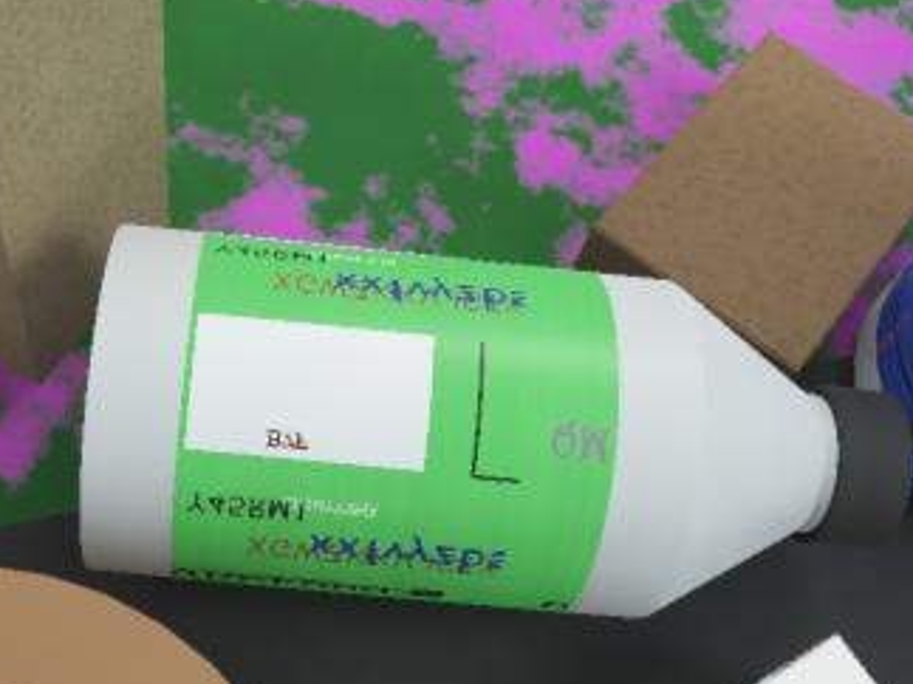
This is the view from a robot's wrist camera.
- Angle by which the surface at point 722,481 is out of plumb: 44°
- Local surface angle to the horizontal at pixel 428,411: 21°
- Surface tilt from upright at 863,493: 48°
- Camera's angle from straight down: 30°
